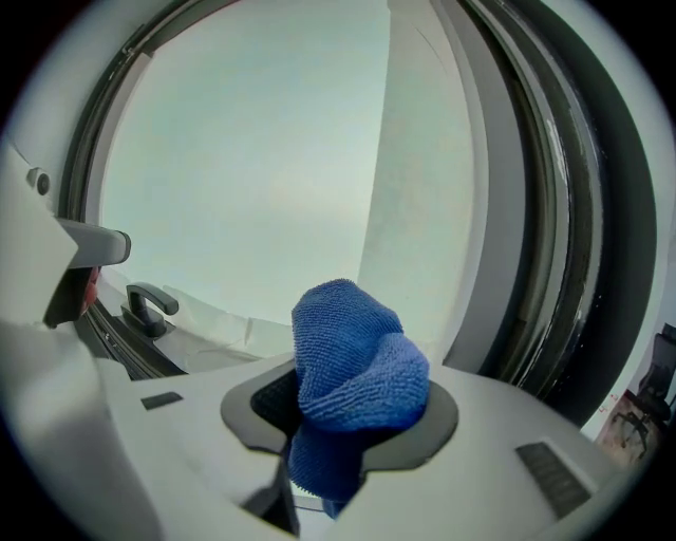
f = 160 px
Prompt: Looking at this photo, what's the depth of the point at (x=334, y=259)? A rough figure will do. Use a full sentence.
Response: Looking through the camera, the point at (x=334, y=259) is about 5 in away.

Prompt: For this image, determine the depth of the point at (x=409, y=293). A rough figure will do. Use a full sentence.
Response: Relative to the camera, the point at (x=409, y=293) sits at a depth of 5 in.

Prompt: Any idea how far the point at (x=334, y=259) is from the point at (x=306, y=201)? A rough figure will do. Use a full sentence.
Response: The distance from the point at (x=334, y=259) to the point at (x=306, y=201) is 2 in.

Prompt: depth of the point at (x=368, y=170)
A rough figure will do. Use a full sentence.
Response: The distance from the camera to the point at (x=368, y=170) is 5 in.

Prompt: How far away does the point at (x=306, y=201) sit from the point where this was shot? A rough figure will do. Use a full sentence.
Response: The estimated depth of the point at (x=306, y=201) from the camera is 5 in.

